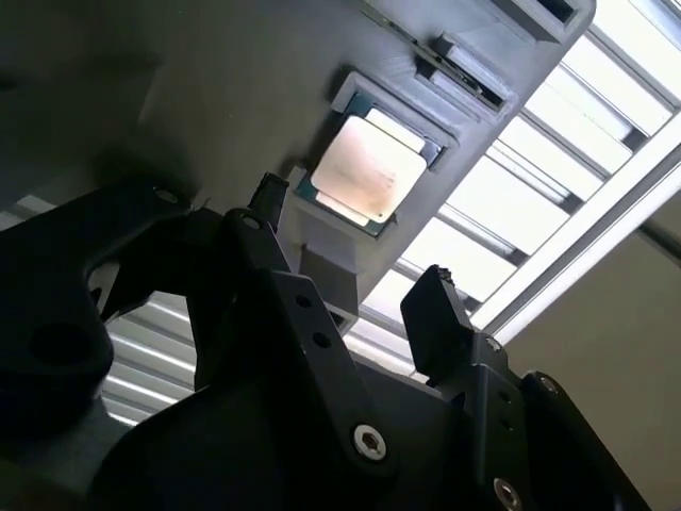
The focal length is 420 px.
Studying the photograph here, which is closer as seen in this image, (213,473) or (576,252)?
(213,473)

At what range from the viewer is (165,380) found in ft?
0.944

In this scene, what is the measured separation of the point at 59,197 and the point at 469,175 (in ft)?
0.679

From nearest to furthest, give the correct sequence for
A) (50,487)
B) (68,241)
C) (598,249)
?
(50,487), (68,241), (598,249)

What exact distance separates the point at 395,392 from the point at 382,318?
0.177 m

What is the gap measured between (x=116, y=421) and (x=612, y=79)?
0.228m

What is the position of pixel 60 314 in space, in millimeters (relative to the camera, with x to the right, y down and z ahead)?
(-41, 9, 61)

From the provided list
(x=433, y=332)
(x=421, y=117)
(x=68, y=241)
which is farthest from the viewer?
(x=421, y=117)

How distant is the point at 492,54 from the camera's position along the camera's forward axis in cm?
17.5

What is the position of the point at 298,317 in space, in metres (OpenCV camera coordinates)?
(-0.008, 0.012, 0.080)

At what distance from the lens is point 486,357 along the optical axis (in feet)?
0.376

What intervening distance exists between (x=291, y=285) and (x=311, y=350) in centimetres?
1.9

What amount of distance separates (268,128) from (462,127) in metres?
0.088

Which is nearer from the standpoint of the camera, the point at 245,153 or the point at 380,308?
the point at 245,153

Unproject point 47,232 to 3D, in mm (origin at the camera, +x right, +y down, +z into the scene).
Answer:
(-52, -4, 74)

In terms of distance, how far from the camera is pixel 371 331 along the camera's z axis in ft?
0.875

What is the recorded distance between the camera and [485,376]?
9.6 centimetres

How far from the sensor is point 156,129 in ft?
0.626

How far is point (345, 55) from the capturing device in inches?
6.91

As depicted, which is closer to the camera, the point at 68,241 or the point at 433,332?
the point at 68,241

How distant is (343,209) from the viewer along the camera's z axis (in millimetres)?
200

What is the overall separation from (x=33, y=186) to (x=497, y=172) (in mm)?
232

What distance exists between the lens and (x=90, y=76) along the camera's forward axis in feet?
0.586
